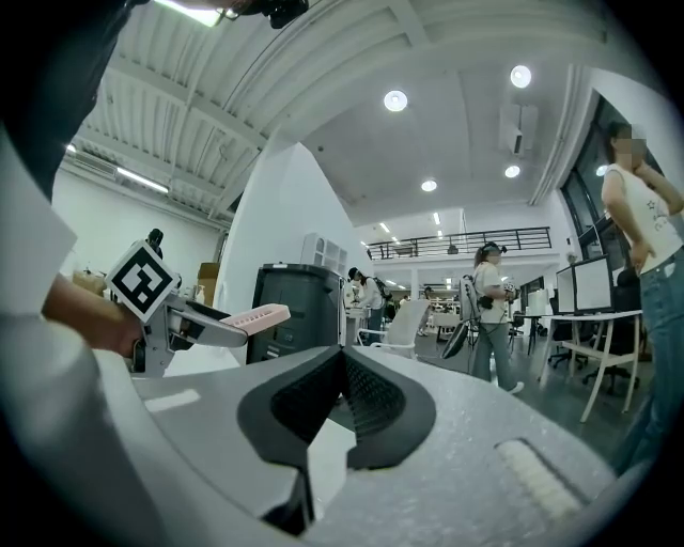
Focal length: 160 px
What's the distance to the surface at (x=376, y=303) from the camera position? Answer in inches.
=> 99.4 inches.
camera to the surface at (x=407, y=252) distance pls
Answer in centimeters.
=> The camera is 600.4 centimeters from the surface at (x=407, y=252).
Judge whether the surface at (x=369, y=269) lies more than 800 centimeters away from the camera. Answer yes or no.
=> no
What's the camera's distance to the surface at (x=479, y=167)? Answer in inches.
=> Depth: 152.8 inches.
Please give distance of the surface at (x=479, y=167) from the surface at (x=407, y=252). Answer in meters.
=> Best guess: 4.002 meters.
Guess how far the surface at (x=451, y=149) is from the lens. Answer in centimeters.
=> Roughly 366.9 centimeters from the viewpoint.
